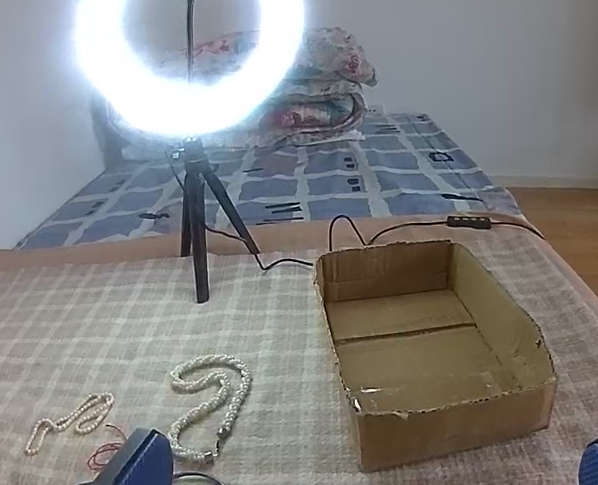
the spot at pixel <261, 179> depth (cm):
111.0
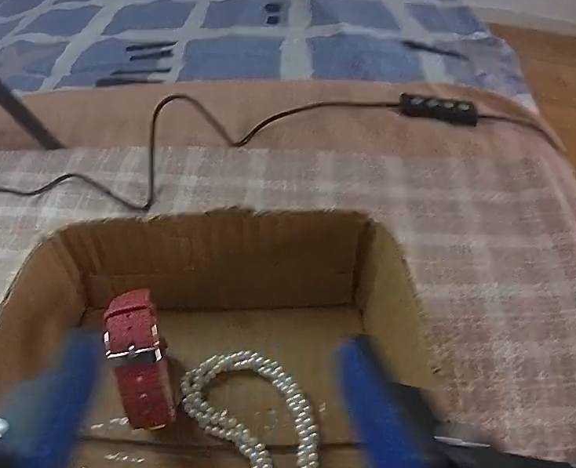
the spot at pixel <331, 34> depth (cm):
55.5
